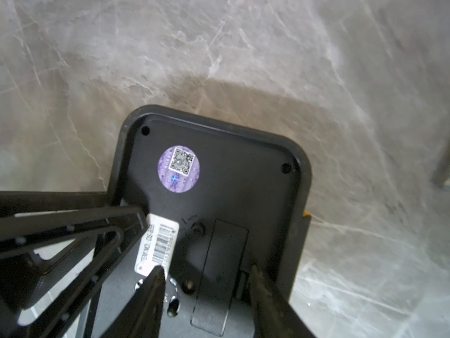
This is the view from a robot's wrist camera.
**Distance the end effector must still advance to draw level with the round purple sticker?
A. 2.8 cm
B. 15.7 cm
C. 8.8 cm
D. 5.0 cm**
A

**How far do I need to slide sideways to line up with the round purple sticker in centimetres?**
1.6 cm to the left

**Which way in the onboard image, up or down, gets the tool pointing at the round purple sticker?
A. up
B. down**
A

